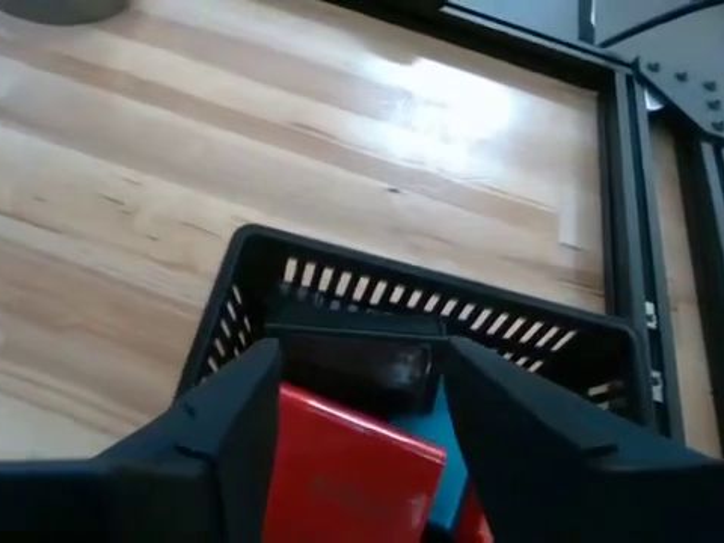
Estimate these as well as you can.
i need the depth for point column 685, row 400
24.1cm.
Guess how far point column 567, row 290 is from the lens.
26.0cm.
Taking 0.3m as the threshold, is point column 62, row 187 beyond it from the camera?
No.
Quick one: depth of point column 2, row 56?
25.0cm.
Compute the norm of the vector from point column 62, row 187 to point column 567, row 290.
25.6cm.
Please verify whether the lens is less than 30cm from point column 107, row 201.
Yes.
